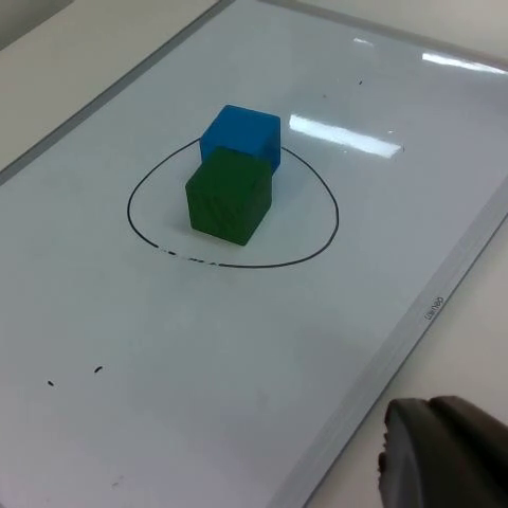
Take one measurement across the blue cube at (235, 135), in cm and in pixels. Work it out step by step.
Physical span ≈ 6.5 cm
Opposite edges: (205, 131), (281, 143)
Apparent span = √((281 − 205)² + (143 − 131)²) = 77 px
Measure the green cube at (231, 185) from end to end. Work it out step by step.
Physical span ≈ 6.6 cm
Opposite edges: (214, 235), (242, 154)
Apparent span = √((242 − 214)² + (235 − 154)²) = 86 px
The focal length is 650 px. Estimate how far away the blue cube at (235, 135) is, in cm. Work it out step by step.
Depth = focal length × physical span / apparent span = 650 × 6.5 / 77 = 54.9 cm
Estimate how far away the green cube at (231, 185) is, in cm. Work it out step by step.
Depth = focal length × physical span / apparent span = 650 × 6.6 / 86 = 49.9 cm
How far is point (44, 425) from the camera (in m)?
0.433
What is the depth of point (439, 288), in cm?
46.0
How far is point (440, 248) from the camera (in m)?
0.482
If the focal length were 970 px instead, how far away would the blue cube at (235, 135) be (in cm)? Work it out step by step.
Depth = focal length × physical span / apparent span = 970 × 6.5 / 77 = 81.9 cm
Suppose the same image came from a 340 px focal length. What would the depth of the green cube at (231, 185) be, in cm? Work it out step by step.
Depth = focal length × physical span / apparent span = 340 × 6.6 / 86 = 26.1 cm
